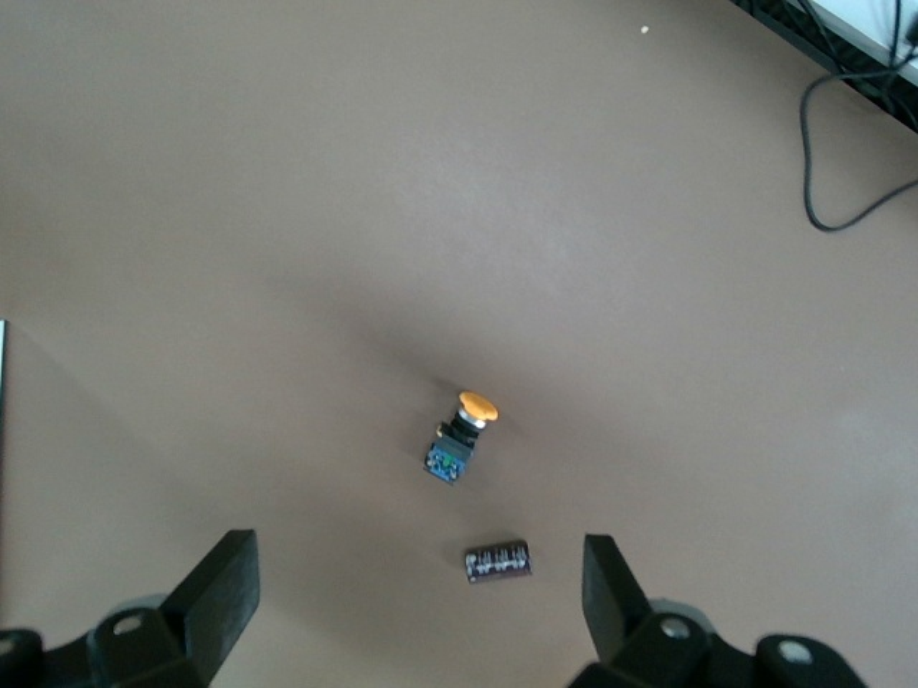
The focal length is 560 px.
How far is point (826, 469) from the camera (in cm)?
51.6
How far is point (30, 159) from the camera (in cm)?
51.3
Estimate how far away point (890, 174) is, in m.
0.478
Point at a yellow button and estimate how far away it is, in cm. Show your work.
Pixel: (476, 404)
Edges: (459, 397), (497, 416)
Span in pixels = √((497 - 459)² + (416 - 397)²) = 42 px
Physical span ≈ 3.7 cm
Depth = focal length · physical span / span in pixels = 560 · 3.7 / 42 = 49.3 cm
